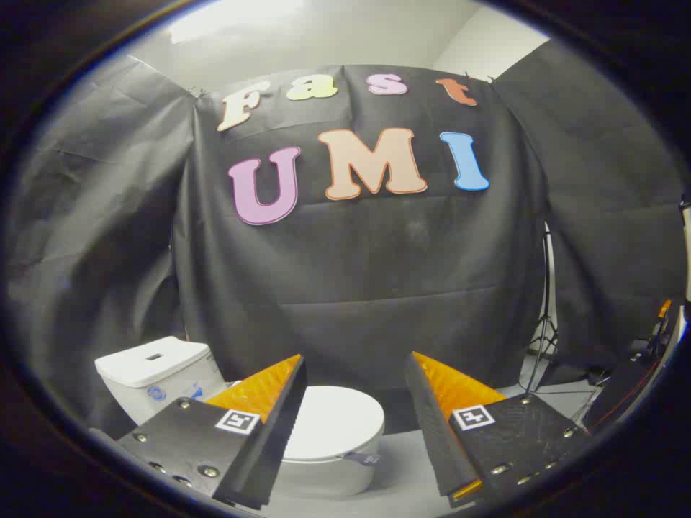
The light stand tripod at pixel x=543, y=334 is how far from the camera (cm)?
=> Around 82 cm.
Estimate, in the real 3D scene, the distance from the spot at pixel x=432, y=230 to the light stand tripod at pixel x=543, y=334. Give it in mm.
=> Estimated: 876 mm.
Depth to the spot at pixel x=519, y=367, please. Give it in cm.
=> Its depth is about 78 cm.
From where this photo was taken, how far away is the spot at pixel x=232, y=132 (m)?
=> 0.87 m from the camera.
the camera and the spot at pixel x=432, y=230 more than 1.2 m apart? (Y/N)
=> N.
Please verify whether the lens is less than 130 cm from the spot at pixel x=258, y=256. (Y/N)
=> Y.
